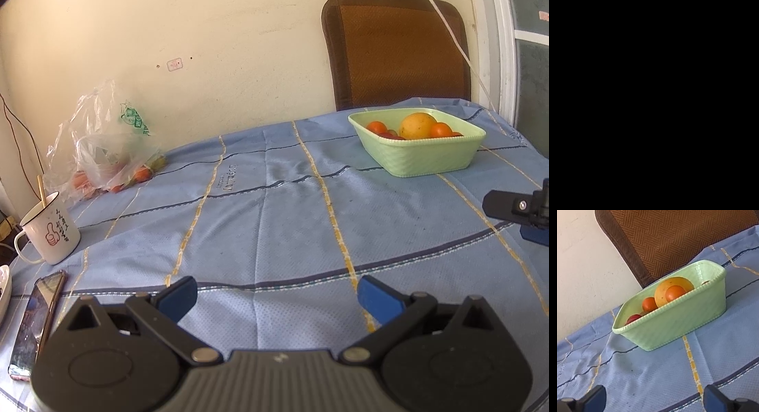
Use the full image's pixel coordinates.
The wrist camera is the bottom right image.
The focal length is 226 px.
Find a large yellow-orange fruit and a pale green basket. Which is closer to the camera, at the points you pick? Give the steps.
Large yellow-orange fruit: pixel (661, 292), depth ≈ 32.5 cm
Pale green basket: pixel (674, 324), depth ≈ 28.4 cm
Comparison: 28.4 < 32.5
Closer to the camera: pale green basket
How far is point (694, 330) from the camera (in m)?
0.293
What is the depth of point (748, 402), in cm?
9.2
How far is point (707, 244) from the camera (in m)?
0.508
